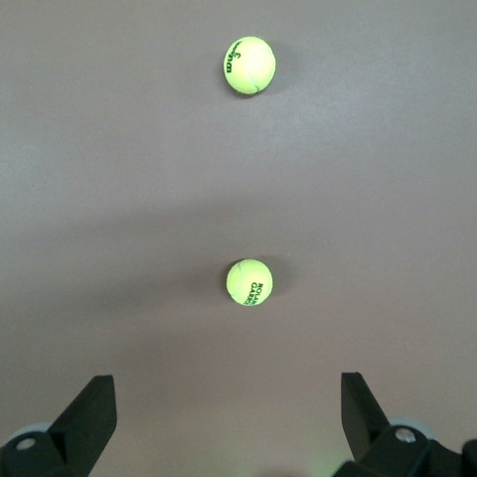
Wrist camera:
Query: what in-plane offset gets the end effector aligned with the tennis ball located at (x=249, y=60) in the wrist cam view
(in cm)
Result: 1 centimetre to the right; 25 centimetres up
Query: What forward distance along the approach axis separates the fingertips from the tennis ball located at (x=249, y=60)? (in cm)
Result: 35 centimetres
